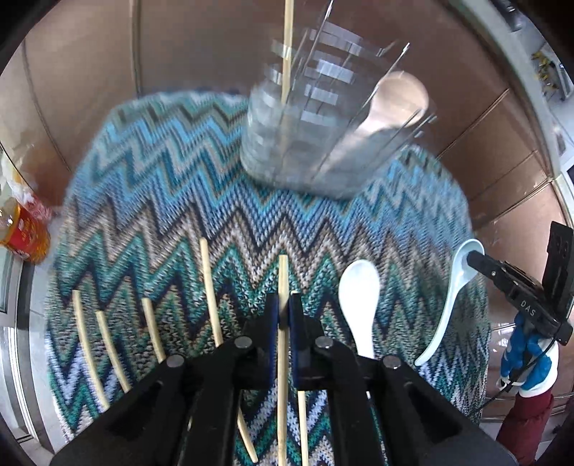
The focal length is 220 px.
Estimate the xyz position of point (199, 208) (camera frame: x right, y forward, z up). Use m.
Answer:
(-0.074, 0.181, 0.029)

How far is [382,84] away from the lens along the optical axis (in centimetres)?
13.0

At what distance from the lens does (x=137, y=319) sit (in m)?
0.133

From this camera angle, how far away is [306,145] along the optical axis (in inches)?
6.29

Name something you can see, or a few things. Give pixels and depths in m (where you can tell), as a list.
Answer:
- zigzag knitted mat [215,201]: 0.188 m
- white spoon [359,298]: 0.181 m
- chopstick [287,54]: 0.110 m
- red-labelled bottle [25,233]
- wire utensil holder [323,143]

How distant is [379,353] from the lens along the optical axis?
177mm

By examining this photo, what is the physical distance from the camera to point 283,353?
11.9 cm

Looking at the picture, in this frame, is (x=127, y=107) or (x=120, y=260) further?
(x=127, y=107)

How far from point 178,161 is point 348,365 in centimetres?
21.8

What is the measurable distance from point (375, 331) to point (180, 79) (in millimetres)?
392

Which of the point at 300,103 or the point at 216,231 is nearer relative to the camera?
the point at 300,103

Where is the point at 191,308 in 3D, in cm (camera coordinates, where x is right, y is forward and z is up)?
(-7.0, 15.0, -5.1)

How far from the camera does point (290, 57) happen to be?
113 millimetres

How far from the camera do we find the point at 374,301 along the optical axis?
0.185 m

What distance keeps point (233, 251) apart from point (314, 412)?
15.4 cm

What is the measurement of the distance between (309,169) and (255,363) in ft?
0.531

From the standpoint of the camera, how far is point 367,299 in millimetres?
183

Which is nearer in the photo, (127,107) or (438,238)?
(127,107)
